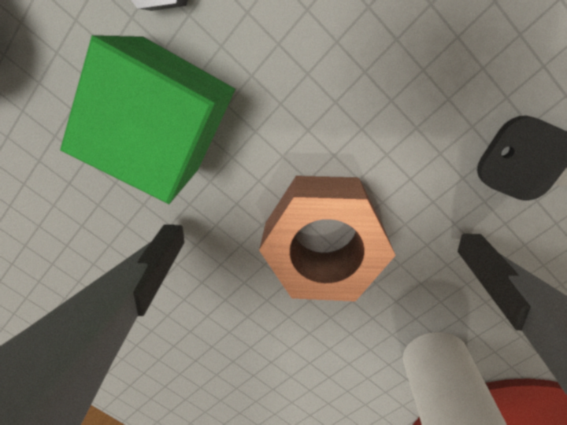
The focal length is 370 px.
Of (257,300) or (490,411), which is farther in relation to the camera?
(257,300)

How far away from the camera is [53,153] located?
0.435ft

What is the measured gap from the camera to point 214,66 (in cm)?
11.7

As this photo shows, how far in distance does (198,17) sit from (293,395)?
0.544 feet

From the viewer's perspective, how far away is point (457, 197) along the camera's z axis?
0.429 feet

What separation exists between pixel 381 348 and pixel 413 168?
83mm

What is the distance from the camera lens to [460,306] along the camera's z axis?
15.1 cm

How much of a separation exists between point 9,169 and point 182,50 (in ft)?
0.265

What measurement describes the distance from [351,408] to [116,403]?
120 mm

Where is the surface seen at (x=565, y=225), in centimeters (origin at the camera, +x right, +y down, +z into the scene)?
(10.2, 0.5, 13.3)

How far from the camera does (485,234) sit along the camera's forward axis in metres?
0.136

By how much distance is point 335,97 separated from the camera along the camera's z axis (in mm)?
119

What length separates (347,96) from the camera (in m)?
0.118

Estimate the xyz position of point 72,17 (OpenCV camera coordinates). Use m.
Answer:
(-0.065, -0.060, 0.113)

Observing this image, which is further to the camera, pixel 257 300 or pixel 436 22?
pixel 257 300

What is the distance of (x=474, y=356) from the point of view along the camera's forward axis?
0.531 feet

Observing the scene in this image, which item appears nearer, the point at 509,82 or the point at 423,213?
the point at 509,82
